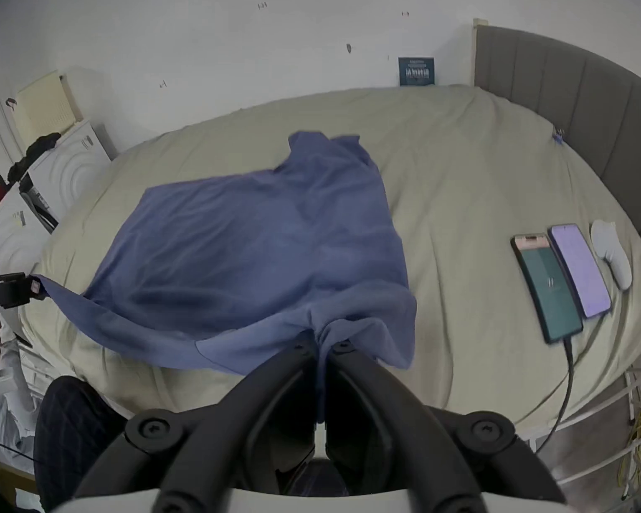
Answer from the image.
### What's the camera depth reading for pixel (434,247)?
11.8 inches

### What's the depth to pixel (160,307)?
11.5 inches

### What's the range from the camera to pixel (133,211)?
19.2 inches

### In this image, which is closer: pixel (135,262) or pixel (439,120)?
pixel (135,262)

